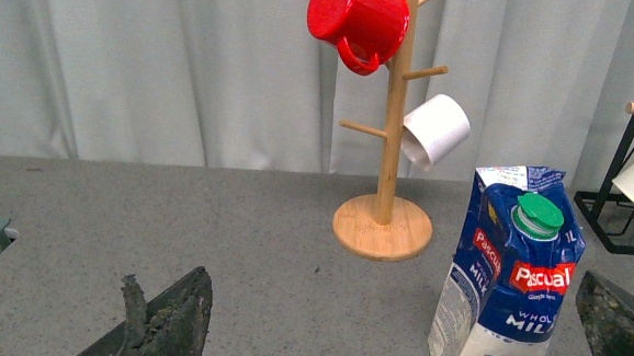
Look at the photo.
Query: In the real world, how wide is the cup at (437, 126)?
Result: 8.7 cm
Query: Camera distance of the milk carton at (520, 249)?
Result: 27.1 cm
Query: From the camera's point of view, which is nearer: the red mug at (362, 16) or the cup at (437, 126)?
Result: the red mug
